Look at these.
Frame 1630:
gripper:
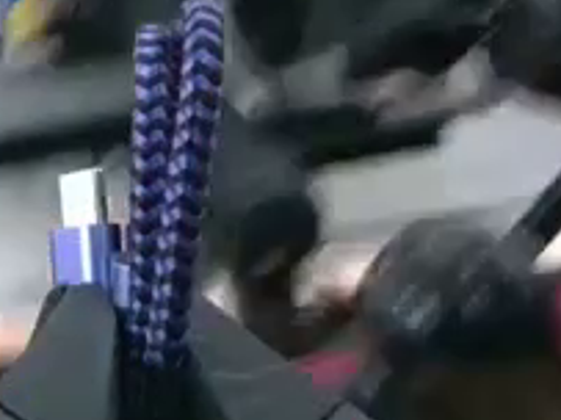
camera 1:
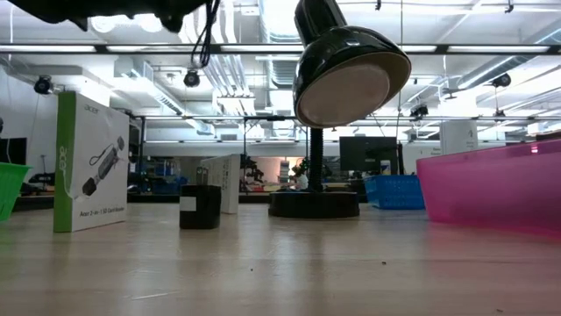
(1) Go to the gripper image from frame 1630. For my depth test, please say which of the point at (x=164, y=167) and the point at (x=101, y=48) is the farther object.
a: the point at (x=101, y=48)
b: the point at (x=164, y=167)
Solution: a
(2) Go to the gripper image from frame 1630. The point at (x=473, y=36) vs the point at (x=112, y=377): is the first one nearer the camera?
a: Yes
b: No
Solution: b
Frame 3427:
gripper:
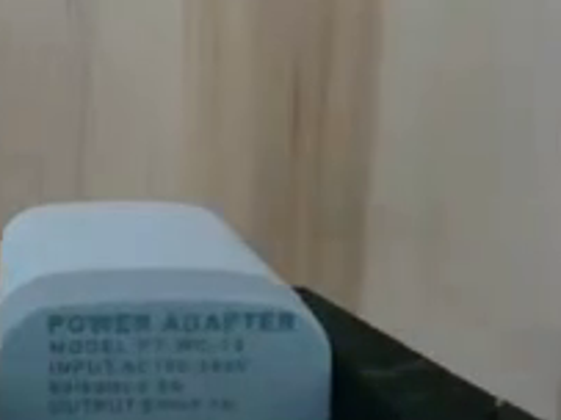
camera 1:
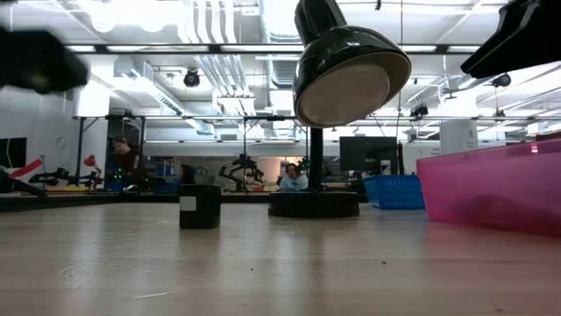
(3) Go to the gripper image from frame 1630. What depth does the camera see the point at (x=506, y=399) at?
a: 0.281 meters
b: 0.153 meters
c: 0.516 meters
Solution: a
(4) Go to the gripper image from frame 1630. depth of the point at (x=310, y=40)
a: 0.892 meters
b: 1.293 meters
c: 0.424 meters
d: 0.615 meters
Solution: c
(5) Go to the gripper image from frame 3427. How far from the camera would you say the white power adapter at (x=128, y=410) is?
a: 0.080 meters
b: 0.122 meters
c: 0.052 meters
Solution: a
